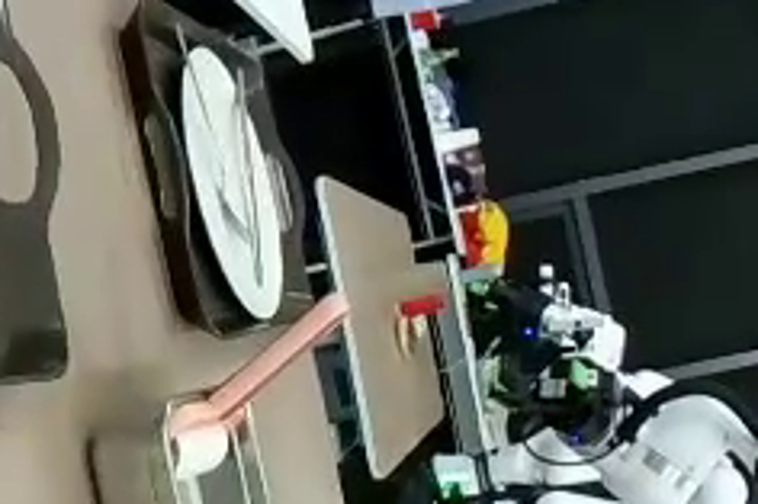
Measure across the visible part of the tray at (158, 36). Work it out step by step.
True span: about 29.5 cm
Opposite edges: (189, 21), (256, 329)
Apparent span = sqrt((256 - 189)^2 + (329 - 21)^2) = 315 px
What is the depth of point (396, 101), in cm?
509.1
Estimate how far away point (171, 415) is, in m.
0.68
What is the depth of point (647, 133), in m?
4.64
